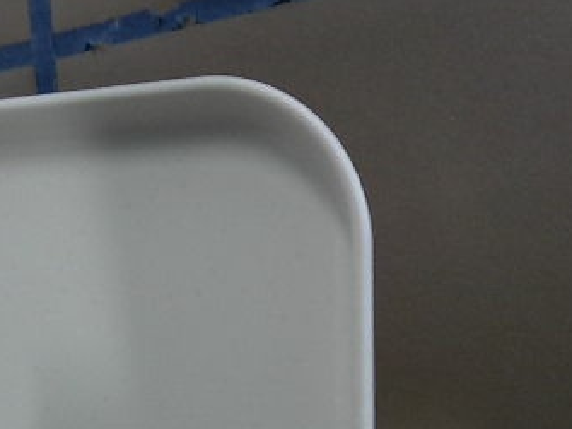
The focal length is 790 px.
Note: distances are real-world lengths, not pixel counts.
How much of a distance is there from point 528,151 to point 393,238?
4.9 centimetres

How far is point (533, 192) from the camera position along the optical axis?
0.789 ft

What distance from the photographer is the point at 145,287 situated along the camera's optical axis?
0.201 m

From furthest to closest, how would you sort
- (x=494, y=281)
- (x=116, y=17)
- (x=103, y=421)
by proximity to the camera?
(x=116, y=17)
(x=494, y=281)
(x=103, y=421)

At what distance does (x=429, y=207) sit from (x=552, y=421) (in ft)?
0.246

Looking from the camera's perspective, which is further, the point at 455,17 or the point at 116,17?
the point at 116,17

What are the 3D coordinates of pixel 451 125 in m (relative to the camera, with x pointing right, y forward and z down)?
(0.052, 0.251, -0.028)

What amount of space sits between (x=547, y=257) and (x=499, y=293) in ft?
0.058

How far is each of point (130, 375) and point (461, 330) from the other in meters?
0.105

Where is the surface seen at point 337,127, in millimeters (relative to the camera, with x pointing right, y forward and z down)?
(17, 264, -29)

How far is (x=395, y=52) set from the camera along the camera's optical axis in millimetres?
260

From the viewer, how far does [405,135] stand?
0.838 feet

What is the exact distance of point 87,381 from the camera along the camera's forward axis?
0.196 meters

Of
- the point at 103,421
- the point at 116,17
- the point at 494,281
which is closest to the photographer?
the point at 103,421

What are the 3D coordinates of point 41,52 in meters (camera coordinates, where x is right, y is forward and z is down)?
(-0.093, 0.309, -0.062)

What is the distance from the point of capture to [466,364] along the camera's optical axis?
0.793 ft

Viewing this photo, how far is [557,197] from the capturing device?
23.8 cm

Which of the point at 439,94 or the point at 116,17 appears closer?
the point at 439,94

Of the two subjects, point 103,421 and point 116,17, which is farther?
point 116,17

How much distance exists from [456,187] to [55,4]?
6.67 inches

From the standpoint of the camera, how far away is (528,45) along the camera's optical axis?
0.805ft

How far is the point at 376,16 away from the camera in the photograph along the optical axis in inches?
10.36

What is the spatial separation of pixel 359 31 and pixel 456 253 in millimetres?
80
